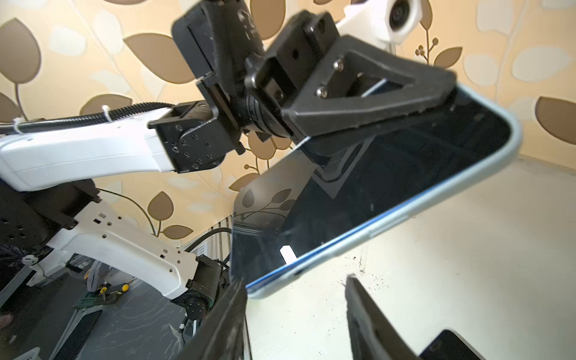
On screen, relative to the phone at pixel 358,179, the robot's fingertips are lower.
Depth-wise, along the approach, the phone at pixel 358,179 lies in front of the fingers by 3 centimetres.
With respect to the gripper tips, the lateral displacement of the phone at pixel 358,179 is 3 centimetres right.
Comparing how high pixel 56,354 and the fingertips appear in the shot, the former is lower.
